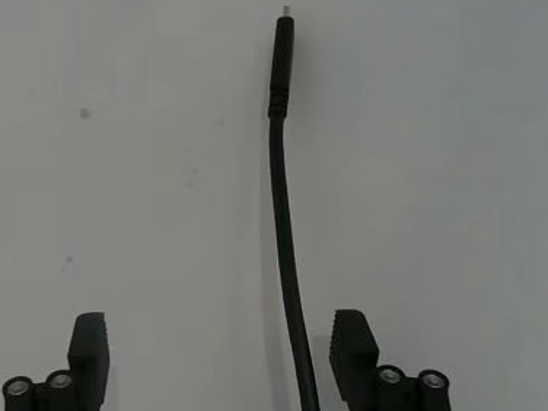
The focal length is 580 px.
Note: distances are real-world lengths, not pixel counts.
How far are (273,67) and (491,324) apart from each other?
11.5 cm

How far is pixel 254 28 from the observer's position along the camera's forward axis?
229mm

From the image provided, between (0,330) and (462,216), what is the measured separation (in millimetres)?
171

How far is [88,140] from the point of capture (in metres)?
0.229

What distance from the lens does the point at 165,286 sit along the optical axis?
201mm

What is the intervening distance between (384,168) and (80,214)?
114 millimetres

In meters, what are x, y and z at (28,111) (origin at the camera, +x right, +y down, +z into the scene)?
(-0.106, -0.041, 0.241)

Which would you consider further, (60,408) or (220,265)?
(220,265)

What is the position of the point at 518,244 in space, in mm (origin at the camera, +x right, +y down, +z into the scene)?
(73, 12, 182)

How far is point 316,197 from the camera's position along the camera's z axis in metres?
0.200

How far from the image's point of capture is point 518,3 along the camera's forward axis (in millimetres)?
209

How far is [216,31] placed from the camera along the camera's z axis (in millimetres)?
232

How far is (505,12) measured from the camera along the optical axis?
0.686 feet

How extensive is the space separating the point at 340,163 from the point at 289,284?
4.6cm

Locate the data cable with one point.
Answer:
(284, 219)

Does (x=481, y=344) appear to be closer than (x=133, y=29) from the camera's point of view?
Yes

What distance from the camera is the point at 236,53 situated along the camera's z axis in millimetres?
227
